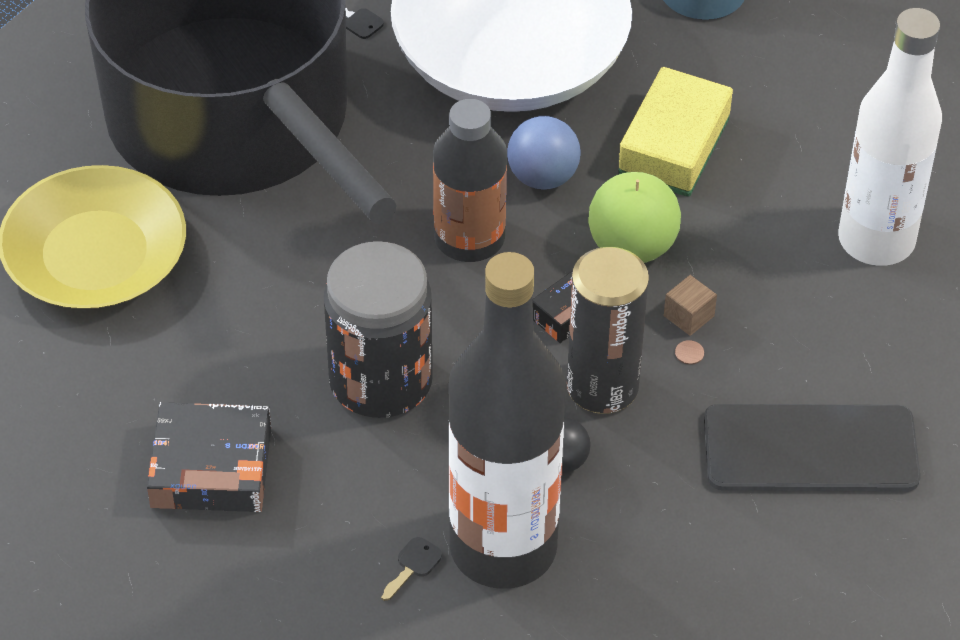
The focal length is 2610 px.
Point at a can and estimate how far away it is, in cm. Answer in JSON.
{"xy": [606, 329], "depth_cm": 182.6}
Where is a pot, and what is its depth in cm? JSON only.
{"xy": [234, 123], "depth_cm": 197.2}
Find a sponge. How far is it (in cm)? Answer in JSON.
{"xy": [676, 129], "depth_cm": 203.5}
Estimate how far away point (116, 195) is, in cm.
202.3
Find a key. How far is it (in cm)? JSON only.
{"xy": [363, 23], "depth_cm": 215.1}
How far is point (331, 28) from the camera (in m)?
2.089
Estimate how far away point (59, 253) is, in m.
1.995
